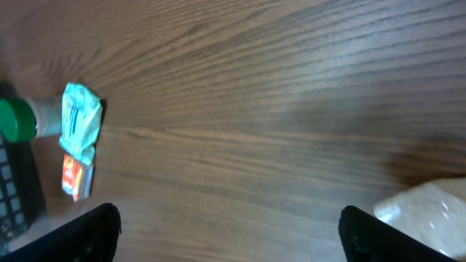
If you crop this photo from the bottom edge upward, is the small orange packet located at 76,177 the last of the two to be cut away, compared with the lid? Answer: No
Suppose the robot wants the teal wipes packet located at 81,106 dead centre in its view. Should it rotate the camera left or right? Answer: Left
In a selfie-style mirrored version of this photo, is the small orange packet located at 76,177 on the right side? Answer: Yes
